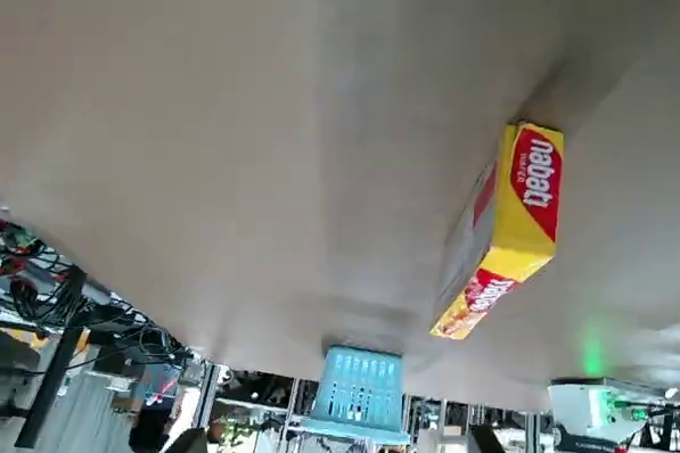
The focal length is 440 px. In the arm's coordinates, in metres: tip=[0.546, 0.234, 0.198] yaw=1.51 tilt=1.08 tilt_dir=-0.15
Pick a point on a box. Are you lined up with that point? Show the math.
Box: pixel (501, 233)
Going straight down, the gripper lands at: (406, 31)
Gap right in the image ≈ 0.068 m
Gap up in the image ≈ -0.060 m
Image right, in the arm's axes = (cos(yaw), sin(yaw)) = (cos(1.51), sin(1.51)) = (0.061, 0.998)
Image up, in the arm's axes = (-sin(yaw), cos(yaw)) = (-0.998, 0.061)
Move = gap right * image right + gap up * image up = 0.068 * (0.061, 0.998) + (-0.060) * (-0.998, 0.061) = (0.064, 0.064) m
Target = tip + move = (0.546, 0.234) + (0.064, 0.064) = (0.610, 0.298) m
Length of the move = sqrt(0.064^2 + 0.064^2) = 0.091 m
Lined up (within 0.02 m)? 0.091 >= 0.02, so no
